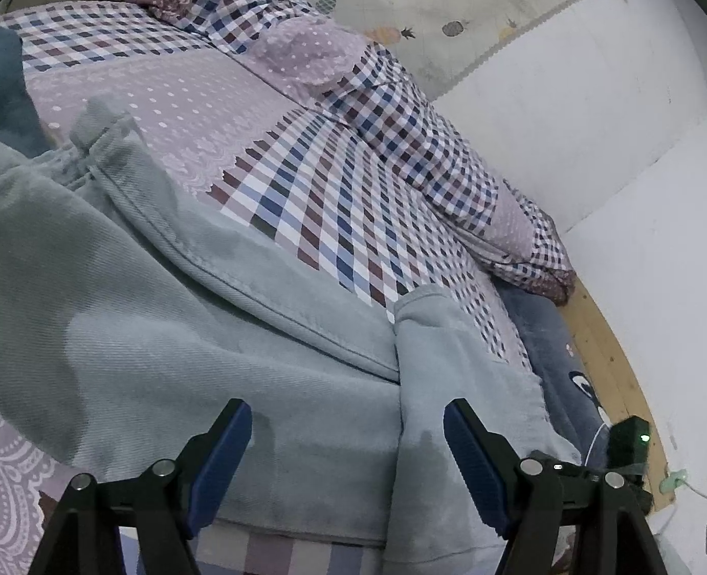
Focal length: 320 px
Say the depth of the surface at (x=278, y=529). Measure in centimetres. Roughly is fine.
11
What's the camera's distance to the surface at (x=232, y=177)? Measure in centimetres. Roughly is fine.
27
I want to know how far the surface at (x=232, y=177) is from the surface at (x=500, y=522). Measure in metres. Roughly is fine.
0.31
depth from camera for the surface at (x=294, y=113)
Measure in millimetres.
544
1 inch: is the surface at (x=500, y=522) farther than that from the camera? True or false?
true
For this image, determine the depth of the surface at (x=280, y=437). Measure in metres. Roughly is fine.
0.14
